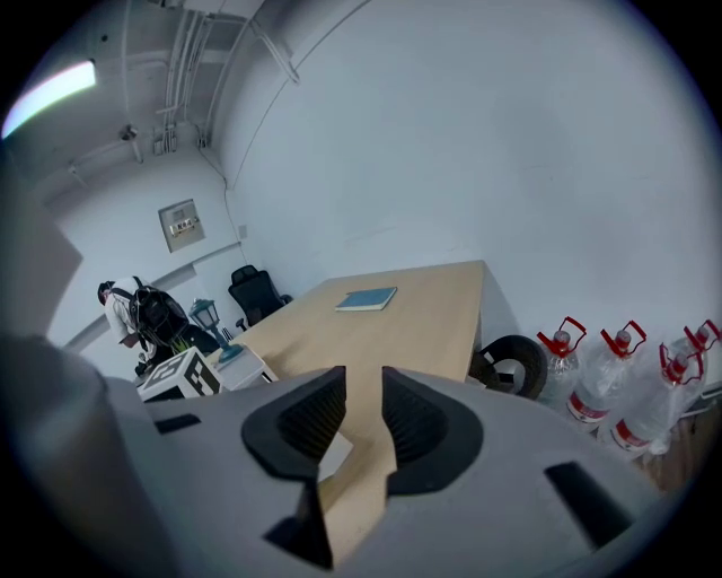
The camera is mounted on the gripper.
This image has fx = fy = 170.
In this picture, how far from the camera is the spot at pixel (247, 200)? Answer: 152.3 centimetres
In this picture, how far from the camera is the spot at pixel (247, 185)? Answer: 139.7 centimetres
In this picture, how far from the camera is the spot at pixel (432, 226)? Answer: 64.9 centimetres
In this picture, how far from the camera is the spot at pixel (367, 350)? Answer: 38.1 centimetres
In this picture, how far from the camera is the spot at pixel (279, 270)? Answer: 170.4 centimetres
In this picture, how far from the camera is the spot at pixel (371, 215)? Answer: 79.1 centimetres
